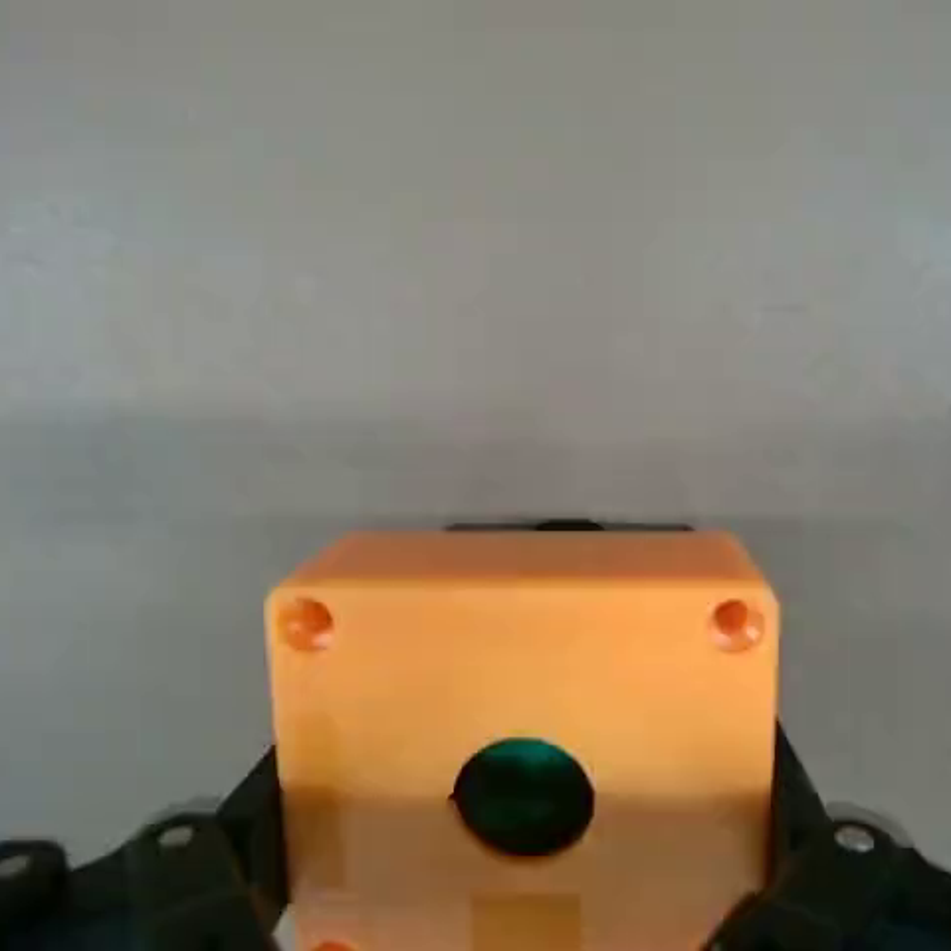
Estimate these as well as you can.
[request] How far does the orange box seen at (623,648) sit to either side of the jaws in inches?
[reply] right 0.6 in
[request] What's the depth to the orange box?
a: 4.5 in
b: 2.2 in
c: 1.1 in
d: 0.5 in
[reply] a
[request] In its own camera frame, must the tool tip rise or drop to point straight at the orange box?
a: up
b: down
[reply] a
